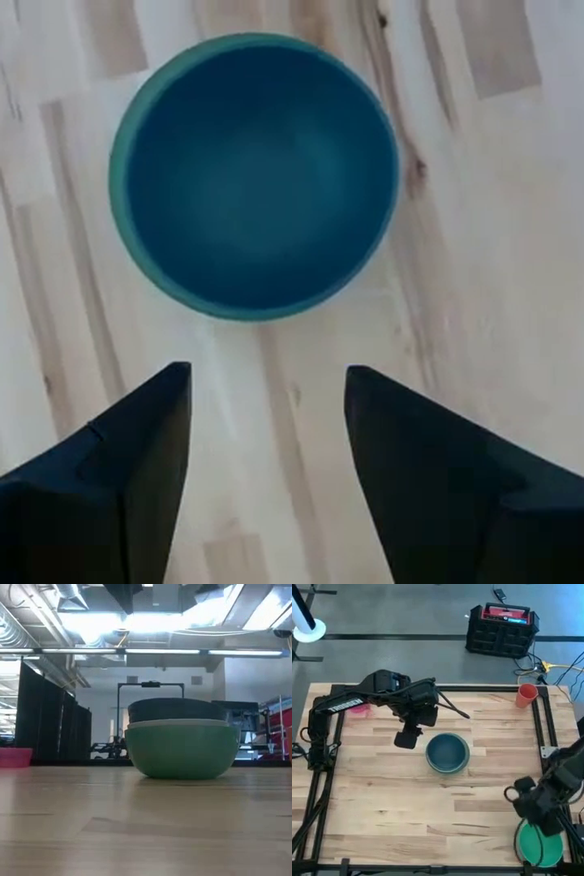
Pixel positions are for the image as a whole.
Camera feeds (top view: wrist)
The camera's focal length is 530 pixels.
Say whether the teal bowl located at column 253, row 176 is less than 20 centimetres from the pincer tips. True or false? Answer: False
